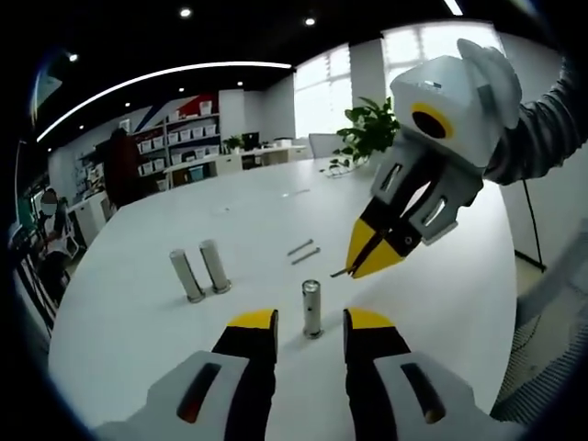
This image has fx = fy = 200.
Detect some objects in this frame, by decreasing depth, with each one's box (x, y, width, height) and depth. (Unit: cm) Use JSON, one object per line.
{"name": "white storage bin", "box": [204, 124, 12, 12], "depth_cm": 419.9}
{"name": "white storage bin", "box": [192, 127, 12, 12], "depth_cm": 400.2}
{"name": "white storage bin", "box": [199, 101, 13, 15], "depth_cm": 392.0}
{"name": "white storage bin", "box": [167, 132, 11, 12], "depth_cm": 364.2}
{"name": "white storage bin", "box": [153, 158, 12, 13], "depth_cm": 363.9}
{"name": "shelving unit", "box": [131, 113, 89, 64], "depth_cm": 355.9}
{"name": "black computer monitor", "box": [243, 132, 17, 19], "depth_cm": 348.0}
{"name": "green potted plant", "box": [223, 135, 21, 18], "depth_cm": 300.7}
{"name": "white chair", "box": [309, 133, 36, 26], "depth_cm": 140.5}
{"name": "green potted plant", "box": [329, 97, 71, 72], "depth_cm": 71.2}
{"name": "silver metal cylinder", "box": [199, 240, 33, 54], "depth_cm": 20.9}
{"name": "silver metal cylinder", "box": [170, 249, 35, 54], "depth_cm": 17.2}
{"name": "silver metal cylinder", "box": [302, 279, 20, 60], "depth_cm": 13.5}

